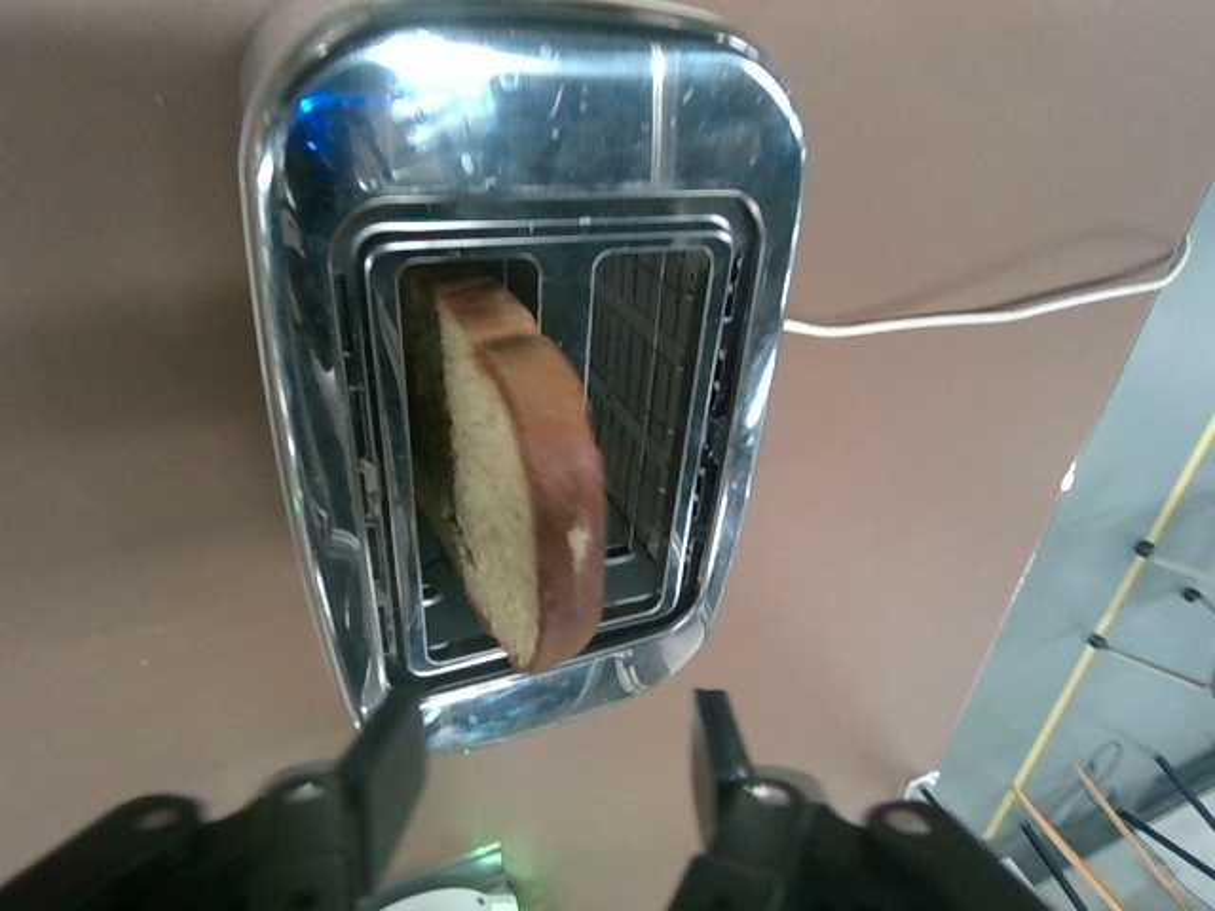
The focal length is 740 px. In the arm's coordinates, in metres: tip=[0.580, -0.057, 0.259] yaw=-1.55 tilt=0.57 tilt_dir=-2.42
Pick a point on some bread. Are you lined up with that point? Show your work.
Bread: at (507, 465)
Spot straight below the gripper: (496, 577)
Offset right in the image ≈ 0.005 m
Offset up in the image ≈ 0.038 m
Image right, in the arm's axes = (cos(yaw), sin(yaw)) = (cos(-1.55), sin(-1.55)) = (0.021, -1.000)
Image up, in the arm's axes = (-sin(yaw), cos(yaw)) = (1.000, 0.021)
Move = offset right · image right + offset up · image up = 0.005 · (0.021, -1.000) + 0.038 · (1.000, 0.021) = (0.038, -0.004) m
Goal = tip + move = (0.580, -0.057) + (0.038, -0.004) = (0.618, -0.061) m
Length of the move = √(0.038² + (-0.004)²) = 0.038 m
Lined up (within 0.02 m)? 0.038 ≥ 0.02, so no
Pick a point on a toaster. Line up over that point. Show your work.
Toaster: at (600, 156)
Spot straight below the gripper: (496, 577)
Offset right in the image ≈ 0.041 m
Offset up in the image ≈ 0.106 m
Image right, in the arm's axes = (cos(yaw), sin(yaw)) = (cos(-1.55), sin(-1.55)) = (0.021, -1.000)
Image up, in the arm's axes = (-sin(yaw), cos(yaw)) = (1.000, 0.021)
Move = offset right · image right + offset up · image up = 0.041 · (0.021, -1.000) + 0.106 · (1.000, 0.021) = (0.107, -0.039) m
Goal = tip + move = (0.580, -0.057) + (0.107, -0.039) = (0.687, -0.096) m
Length of the move = √(0.107² + (-0.039)²) = 0.114 m
Already lined up (within 0.02 m)? 0.114 ≥ 0.02, so no
